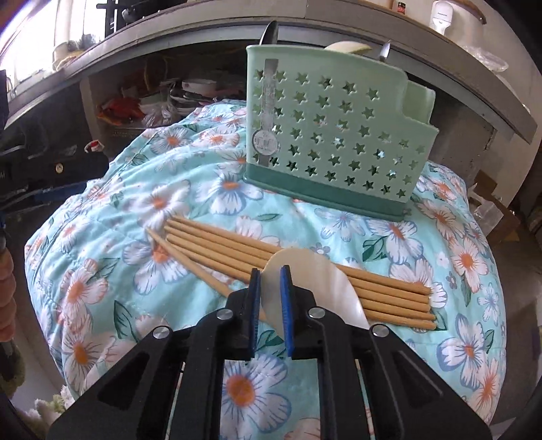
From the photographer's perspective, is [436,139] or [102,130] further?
[102,130]

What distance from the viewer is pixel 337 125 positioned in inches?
5.88

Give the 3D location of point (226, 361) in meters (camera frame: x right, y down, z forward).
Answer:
(-0.026, 0.085, 0.105)

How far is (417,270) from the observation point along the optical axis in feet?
0.475

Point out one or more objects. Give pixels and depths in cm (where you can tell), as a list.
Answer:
- mint-green star-punched caddy (332, 142): 16.2 cm
- cardboard box (491, 203)
- floral cloth (189, 189): 20.6 cm
- white plastic spoon (315, 281): 12.2 cm

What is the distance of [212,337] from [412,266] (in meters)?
0.168

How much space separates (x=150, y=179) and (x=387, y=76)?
0.839 ft

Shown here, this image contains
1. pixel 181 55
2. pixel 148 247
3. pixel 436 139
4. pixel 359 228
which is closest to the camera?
pixel 148 247

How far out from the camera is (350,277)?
0.140 m

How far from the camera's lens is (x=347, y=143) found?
157mm

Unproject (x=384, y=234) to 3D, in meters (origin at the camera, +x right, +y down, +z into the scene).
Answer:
(0.109, 0.010, 0.173)

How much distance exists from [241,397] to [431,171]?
1.476 ft

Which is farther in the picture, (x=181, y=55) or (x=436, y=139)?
(x=181, y=55)

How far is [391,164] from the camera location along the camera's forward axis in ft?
0.512

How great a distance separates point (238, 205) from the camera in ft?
0.631

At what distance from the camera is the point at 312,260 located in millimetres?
128

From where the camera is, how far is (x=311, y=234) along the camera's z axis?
17.5cm
